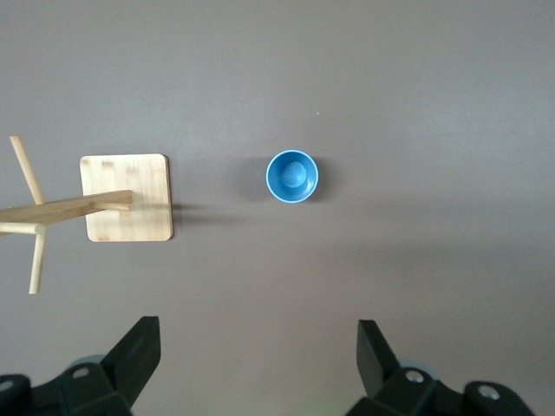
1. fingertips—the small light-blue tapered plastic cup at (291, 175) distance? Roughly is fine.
Roughly 0.44 m.
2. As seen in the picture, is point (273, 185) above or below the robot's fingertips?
Above.
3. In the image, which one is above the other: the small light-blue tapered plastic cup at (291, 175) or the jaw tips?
The small light-blue tapered plastic cup at (291, 175).
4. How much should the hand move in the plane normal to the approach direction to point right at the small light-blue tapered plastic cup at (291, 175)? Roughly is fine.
0.03 m to the right, 0.09 m up.
